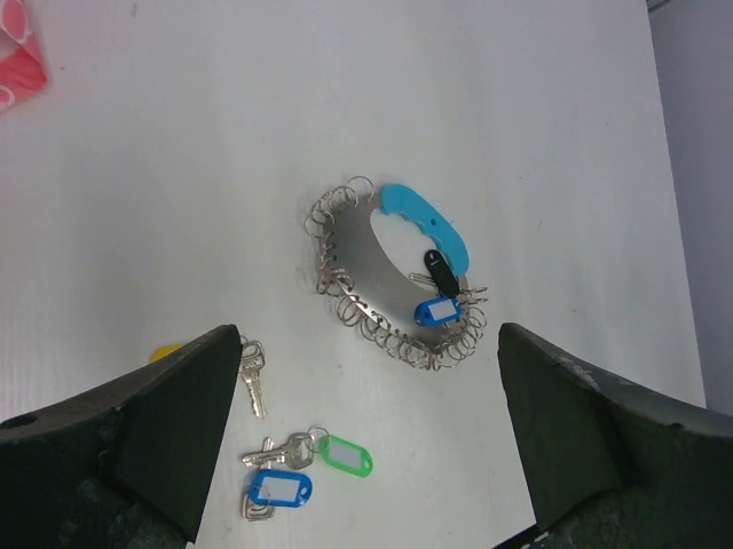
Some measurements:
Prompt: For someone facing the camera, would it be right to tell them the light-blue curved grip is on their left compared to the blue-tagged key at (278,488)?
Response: yes

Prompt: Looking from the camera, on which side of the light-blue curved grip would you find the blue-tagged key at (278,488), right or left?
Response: left

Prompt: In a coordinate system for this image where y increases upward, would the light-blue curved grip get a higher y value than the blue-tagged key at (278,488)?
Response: yes

